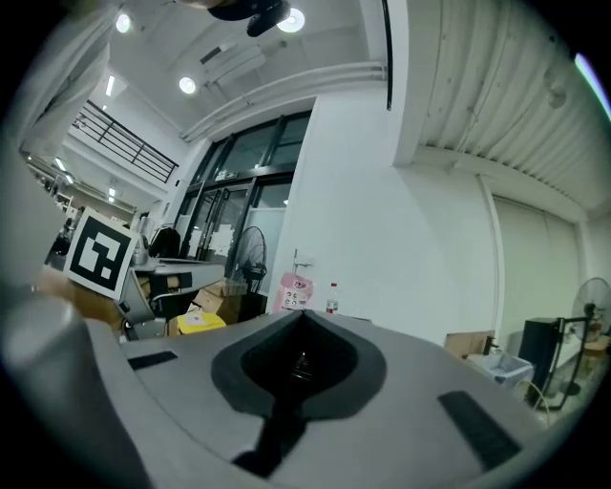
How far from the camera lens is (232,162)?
2.88m

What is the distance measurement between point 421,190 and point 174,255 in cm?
415.4

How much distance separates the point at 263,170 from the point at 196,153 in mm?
2923

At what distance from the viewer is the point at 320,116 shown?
195.6 centimetres

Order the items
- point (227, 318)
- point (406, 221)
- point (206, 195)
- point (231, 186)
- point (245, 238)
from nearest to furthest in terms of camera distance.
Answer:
point (406, 221) → point (227, 318) → point (245, 238) → point (231, 186) → point (206, 195)

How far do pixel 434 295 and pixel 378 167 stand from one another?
4.671ft

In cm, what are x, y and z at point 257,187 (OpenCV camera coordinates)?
(-86.9, -94.7, 233.5)

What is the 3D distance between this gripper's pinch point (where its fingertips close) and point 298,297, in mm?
639

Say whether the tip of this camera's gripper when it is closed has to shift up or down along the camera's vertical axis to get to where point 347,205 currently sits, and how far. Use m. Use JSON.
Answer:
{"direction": "up", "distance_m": 0.425}

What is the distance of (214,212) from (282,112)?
2778 mm

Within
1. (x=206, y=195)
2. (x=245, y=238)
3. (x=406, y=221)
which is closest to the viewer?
(x=406, y=221)

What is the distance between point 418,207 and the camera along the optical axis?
3.945 feet

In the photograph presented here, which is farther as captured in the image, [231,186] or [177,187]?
[177,187]

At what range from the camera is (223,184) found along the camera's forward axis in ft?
8.43

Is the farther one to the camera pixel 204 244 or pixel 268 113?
pixel 268 113

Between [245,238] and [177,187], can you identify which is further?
[177,187]

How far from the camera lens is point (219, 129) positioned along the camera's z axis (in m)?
3.08

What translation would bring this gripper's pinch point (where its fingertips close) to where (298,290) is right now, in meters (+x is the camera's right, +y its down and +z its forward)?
(-0.039, 0.196, 0.608)

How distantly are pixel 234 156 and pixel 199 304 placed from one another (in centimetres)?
326.1

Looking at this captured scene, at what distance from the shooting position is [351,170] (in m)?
1.51

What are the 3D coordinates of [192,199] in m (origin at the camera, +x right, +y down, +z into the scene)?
(-2.960, -1.110, 3.048)

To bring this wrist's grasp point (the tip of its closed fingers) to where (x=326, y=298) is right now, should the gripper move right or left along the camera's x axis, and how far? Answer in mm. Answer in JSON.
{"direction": "right", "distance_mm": 184}

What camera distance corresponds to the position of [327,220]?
4.715 ft

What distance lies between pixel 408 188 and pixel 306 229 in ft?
3.80

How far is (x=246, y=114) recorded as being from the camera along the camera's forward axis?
2.79 metres

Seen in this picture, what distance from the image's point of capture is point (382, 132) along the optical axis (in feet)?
5.01

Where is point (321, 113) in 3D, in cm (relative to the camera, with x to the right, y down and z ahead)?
(23.8, -222.5, 198.5)
